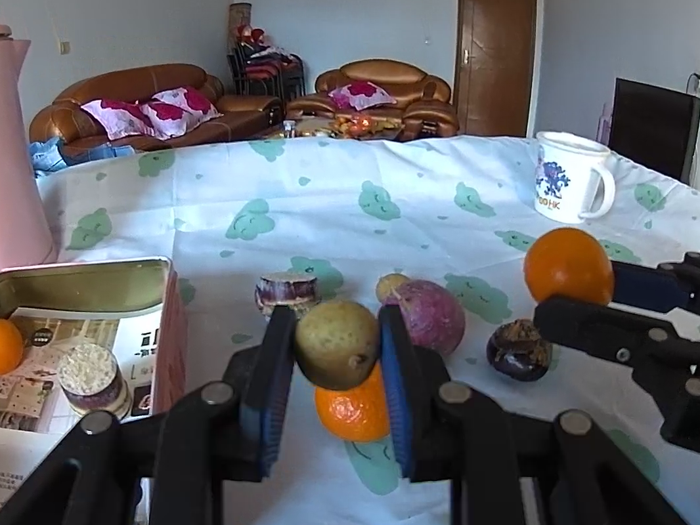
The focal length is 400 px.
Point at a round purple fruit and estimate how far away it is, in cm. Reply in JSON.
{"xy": [431, 315], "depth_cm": 21.0}
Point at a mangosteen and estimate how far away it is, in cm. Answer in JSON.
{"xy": [519, 350], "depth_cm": 20.3}
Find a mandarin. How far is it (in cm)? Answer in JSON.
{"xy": [352, 414], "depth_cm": 16.4}
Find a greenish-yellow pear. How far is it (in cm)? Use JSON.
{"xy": [337, 343], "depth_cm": 10.0}
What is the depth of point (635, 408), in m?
0.172
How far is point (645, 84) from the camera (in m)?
1.404
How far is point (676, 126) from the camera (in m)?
1.191
